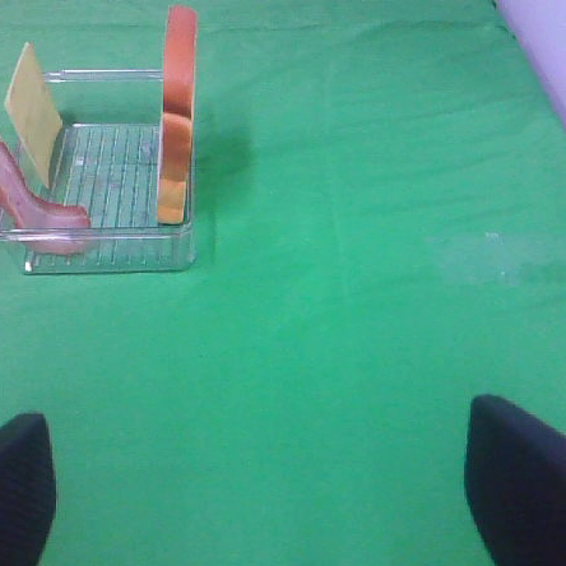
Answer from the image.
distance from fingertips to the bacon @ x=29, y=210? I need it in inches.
Roughly 14.6 inches.

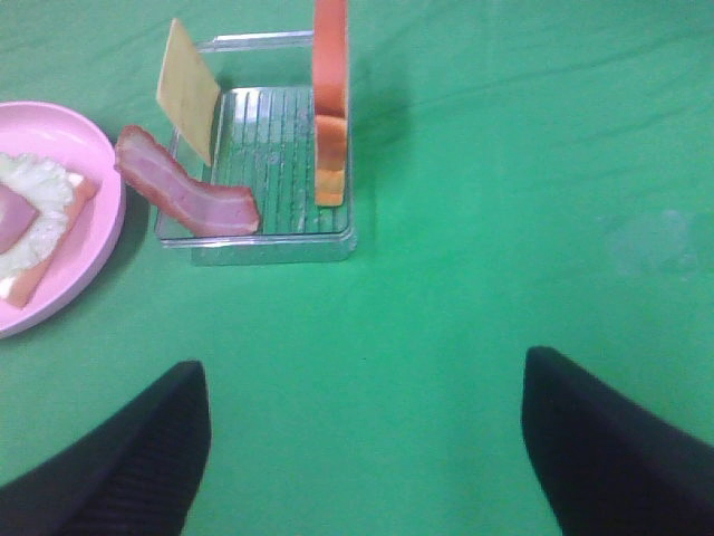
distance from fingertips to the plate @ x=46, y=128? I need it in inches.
Roughly 17.6 inches.

